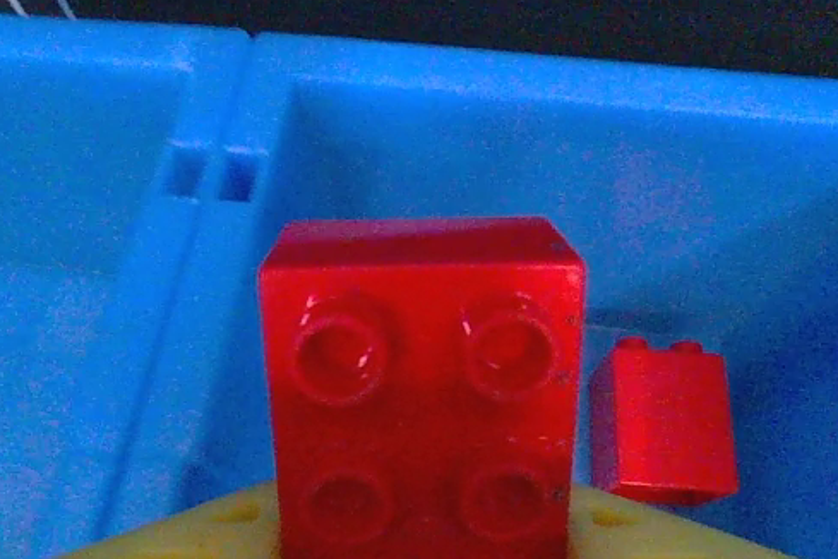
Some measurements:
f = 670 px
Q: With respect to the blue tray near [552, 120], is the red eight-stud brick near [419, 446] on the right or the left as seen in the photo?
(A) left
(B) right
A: (A)
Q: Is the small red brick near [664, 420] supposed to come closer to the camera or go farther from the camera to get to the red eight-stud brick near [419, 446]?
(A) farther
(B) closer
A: (B)
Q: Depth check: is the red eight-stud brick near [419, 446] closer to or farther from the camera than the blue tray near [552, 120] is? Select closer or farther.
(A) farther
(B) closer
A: (B)
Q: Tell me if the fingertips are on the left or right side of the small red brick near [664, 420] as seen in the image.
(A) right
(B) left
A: (B)
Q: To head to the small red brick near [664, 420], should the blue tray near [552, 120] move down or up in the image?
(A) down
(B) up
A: (A)
